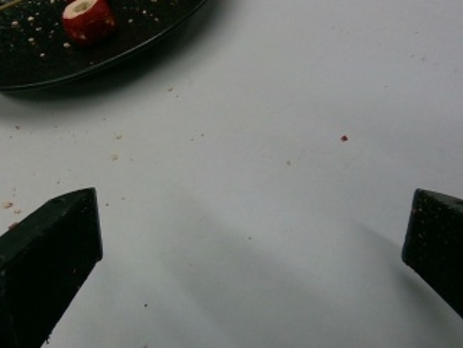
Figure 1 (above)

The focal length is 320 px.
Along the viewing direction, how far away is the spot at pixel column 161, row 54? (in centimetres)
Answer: 19.6
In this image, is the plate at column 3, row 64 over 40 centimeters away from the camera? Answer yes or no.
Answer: No.
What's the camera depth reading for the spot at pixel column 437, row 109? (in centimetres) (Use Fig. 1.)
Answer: 13.7
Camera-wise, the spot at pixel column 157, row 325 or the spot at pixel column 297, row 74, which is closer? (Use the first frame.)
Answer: spot at pixel column 157, row 325
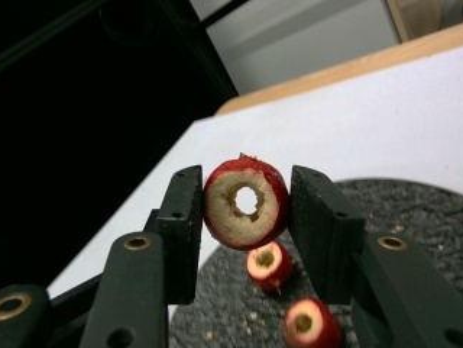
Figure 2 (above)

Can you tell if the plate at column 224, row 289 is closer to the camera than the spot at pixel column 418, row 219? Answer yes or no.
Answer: No.
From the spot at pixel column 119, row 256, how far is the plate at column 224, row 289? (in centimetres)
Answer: 17.7
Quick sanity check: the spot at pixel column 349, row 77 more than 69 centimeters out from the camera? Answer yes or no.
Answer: No.
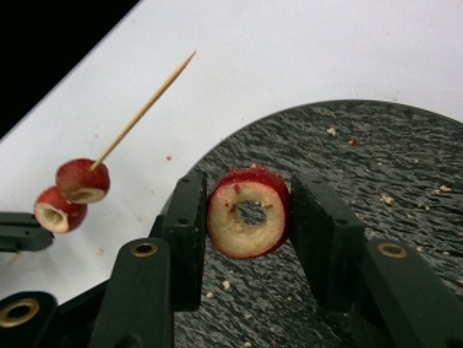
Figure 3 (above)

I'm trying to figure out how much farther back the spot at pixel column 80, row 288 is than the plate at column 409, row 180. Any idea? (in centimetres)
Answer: 6.9
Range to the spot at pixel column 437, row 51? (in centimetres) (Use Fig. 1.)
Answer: 15.6
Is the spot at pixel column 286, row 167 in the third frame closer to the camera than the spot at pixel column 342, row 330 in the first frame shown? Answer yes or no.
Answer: No.
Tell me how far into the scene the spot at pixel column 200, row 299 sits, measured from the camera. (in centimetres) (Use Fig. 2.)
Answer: 22.6
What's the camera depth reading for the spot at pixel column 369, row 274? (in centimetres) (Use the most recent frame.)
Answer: 6.3
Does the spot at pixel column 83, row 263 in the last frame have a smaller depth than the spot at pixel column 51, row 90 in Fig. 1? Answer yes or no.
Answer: No.
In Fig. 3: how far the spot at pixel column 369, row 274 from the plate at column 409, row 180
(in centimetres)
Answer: 12.3
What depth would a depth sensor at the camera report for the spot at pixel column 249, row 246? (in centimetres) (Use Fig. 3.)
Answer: 8.5
